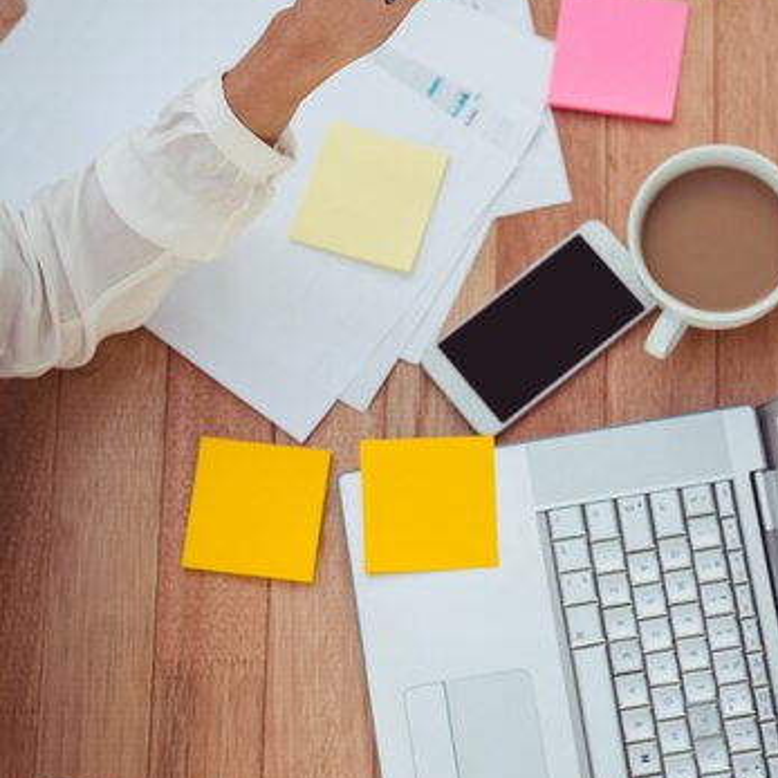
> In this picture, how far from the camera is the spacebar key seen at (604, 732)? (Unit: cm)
117.3 cm
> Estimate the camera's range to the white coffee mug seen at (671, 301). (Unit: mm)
1193 mm
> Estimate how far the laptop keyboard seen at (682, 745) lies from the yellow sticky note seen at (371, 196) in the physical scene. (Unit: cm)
36.7 cm
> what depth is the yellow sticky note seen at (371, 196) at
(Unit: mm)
1274 mm
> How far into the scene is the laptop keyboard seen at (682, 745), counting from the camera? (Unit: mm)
1164 mm
